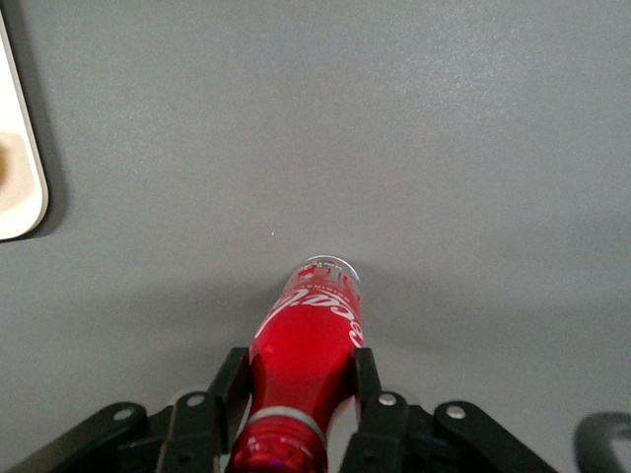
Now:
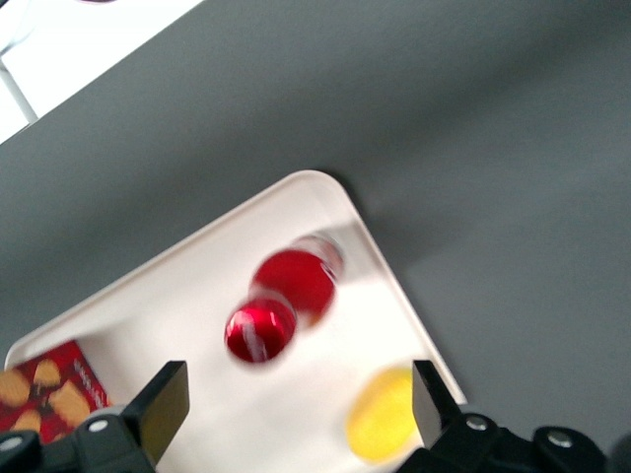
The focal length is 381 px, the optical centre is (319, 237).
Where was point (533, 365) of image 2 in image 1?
[143, 191]
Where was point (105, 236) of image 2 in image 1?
out of view
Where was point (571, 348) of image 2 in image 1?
[188, 186]
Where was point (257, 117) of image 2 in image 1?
out of view
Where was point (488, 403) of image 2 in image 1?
[83, 219]
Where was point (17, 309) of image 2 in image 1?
out of view
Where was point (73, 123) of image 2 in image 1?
out of view
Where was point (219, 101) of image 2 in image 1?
out of view
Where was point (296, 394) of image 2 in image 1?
out of view
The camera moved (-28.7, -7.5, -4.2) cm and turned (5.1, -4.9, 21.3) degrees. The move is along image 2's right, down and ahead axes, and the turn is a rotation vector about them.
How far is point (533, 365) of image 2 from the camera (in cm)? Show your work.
Same point in image 1: (143, 191)
Lens distortion: small
With the camera's turn undone = (143, 191) rotated by (-5.1, 4.9, -21.3) degrees = (182, 284)
Shift in x = 182 - 533 = -351 px
Pixels from centre = 182 - 319 = -137 px
Depth = (focal length * move right - pixels from centre * move ahead) / shift = (381 * (-28.7) - (-137) * (-4.2)) / (-351) = (-10934.7 - 575.4) / (-351) = -11510.1 / (-351) = 32.8 cm
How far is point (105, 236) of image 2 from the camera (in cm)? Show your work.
Same point in image 1: out of view, so can't triangulate
Depth by eye: about 34.8 cm
